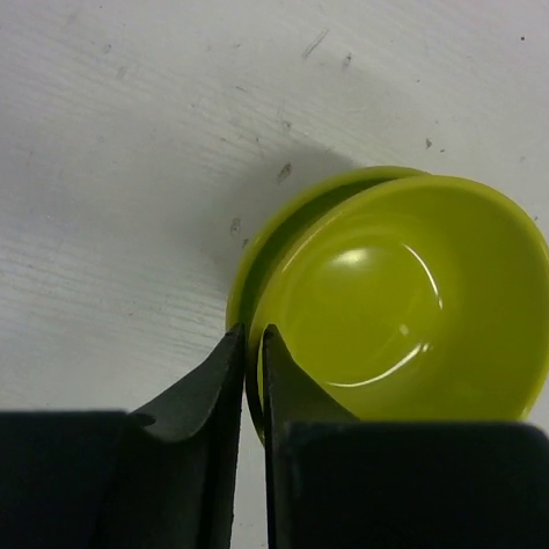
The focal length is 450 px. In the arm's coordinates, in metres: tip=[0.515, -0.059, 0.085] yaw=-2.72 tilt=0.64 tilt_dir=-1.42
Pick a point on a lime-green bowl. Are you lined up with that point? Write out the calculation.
Lime-green bowl: at (412, 300)
Going straight down, the gripper lands at: (249, 356)
Gap right in the image ≈ 0.073 m
Gap up in the image ≈ 0.008 m
Image right, in the arm's axes = (cos(yaw), sin(yaw)) = (cos(-2.72), sin(-2.72)) = (-0.912, -0.409)
Image up, in the arm's axes = (-sin(yaw), cos(yaw)) = (0.409, -0.912)
Move = gap right * image right + gap up * image up = 0.073 * (-0.912, -0.409) + 0.008 * (0.409, -0.912) = (-0.063, -0.037) m
Target = tip + move = (0.515, -0.059) + (-0.063, -0.037) = (0.452, -0.096) m
Length of the move = sqrt((-0.063)^2 + (-0.037)^2) = 0.073 m
Lined up (within 0.02 m)? 0.073 >= 0.02, so no
